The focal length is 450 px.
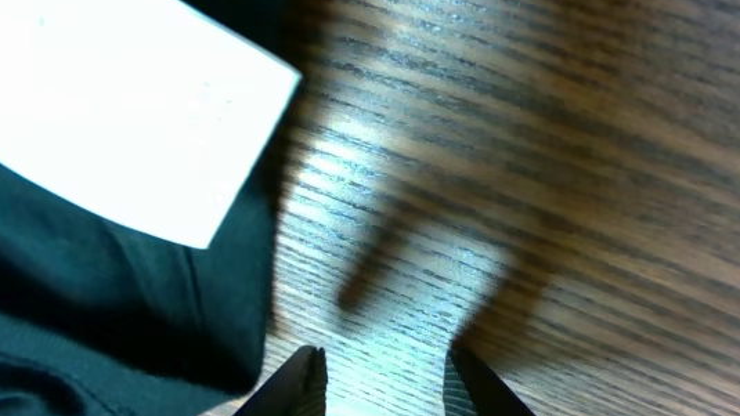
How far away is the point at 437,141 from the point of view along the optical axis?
0.073m

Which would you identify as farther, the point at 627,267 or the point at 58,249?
the point at 58,249

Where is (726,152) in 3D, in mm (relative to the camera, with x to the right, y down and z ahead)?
(49, -8, 60)

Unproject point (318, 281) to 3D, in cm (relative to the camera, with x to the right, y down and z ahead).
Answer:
(-1.1, 1.6, 9.8)

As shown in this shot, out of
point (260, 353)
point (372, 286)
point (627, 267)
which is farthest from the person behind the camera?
point (260, 353)

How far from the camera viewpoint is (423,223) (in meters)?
0.082

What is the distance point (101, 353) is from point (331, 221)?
84mm

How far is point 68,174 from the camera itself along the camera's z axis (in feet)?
0.269

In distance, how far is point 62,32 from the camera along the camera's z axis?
2.69 inches

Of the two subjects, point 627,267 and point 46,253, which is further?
point 46,253

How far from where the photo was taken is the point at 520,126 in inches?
2.65

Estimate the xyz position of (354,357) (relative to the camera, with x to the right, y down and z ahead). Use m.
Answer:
(-0.004, 0.036, 0.107)

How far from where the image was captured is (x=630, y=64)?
0.059m

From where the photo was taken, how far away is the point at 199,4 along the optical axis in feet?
0.238

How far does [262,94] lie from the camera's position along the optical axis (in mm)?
70

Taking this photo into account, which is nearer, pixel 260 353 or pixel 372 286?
pixel 372 286

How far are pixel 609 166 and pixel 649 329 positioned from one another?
33mm

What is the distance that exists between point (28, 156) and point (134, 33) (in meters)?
0.035

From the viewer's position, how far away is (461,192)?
0.076 meters

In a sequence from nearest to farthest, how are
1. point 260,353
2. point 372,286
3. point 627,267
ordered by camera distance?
1. point 627,267
2. point 372,286
3. point 260,353

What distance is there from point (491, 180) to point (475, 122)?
0.010 metres

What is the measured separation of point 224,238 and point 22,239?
0.173 ft

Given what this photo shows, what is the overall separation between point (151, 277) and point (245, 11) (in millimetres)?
67
